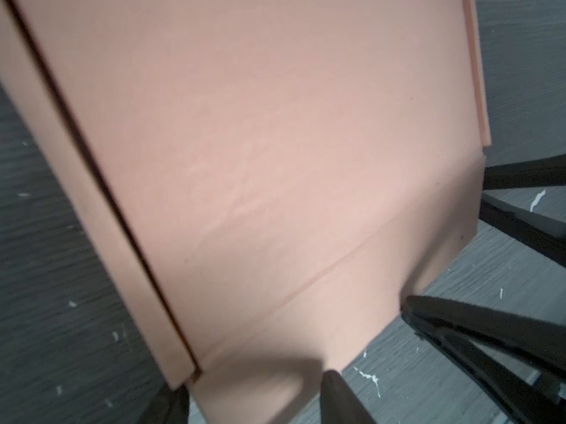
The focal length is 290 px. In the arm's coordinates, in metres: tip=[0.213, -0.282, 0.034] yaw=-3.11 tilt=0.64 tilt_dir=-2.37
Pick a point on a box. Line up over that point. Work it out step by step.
Box: at (260, 126)
Going straight down, the gripper lands at: (249, 391)
Offset right in the picture ≈ -0.009 m (measured parallel to the ground, though from here the point appears right of the landing spot)
Offset up in the picture ≈ 0.073 m
Picture right, in the arm's axes = (cos(yaw), sin(yaw)) = (cos(-3.11), sin(-3.11)) = (-1.000, -0.032)
Picture up, in the arm's axes = (-sin(yaw), cos(yaw)) = (0.032, -1.000)
Move = offset right × picture right + offset up × picture up = -0.009 × (-1.000, -0.032) + 0.073 × (0.032, -1.000) = (0.011, -0.073) m
New position = tip + move = (0.213, -0.282) + (0.011, -0.073) = (0.224, -0.355) m
Length of the move = √(0.011² + (-0.073)²) = 0.074 m
Lined up to begin with (within 0.02 m)? 0.074 ≥ 0.02, so no
